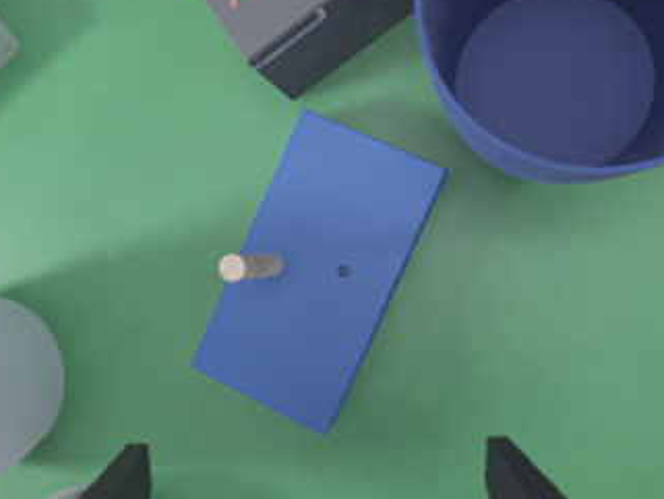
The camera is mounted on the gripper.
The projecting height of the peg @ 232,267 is 40 mm.
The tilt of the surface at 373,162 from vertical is 90 deg.
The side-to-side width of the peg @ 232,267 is 7 mm.
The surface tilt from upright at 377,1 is 0 deg.
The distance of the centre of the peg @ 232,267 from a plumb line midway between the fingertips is 51 mm.
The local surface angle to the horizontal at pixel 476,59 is 0 deg.
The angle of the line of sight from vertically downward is 11 deg.
